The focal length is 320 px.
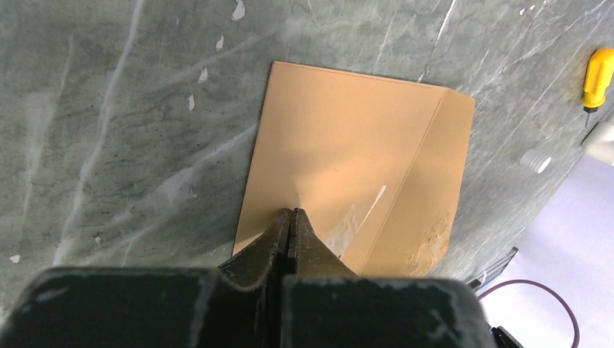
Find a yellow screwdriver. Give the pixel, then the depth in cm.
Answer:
(600,69), 29.6 cm

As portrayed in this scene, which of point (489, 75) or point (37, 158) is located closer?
point (37, 158)

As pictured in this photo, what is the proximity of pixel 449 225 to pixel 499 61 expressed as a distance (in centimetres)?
10.6

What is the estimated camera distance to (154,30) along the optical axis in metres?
0.081

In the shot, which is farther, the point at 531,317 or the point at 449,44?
the point at 531,317

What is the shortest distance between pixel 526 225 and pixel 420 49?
2.009 ft

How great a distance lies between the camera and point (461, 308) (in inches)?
1.27

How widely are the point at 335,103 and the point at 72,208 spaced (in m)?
0.098

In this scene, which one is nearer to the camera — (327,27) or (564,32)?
(327,27)

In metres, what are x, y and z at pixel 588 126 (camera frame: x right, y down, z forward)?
(0.404, -0.068, 0.457)

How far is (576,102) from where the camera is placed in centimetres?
35.2

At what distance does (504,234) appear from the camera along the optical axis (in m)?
0.526

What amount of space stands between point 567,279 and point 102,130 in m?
0.856

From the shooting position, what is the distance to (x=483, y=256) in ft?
1.715

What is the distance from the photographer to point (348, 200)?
0.176m

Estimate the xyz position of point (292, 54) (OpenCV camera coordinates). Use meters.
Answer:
(-0.005, -0.040, 0.109)

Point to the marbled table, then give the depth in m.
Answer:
(103,106), 0.083 m

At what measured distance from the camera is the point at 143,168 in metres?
0.099

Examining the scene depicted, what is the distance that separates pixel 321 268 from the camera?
0.261 ft
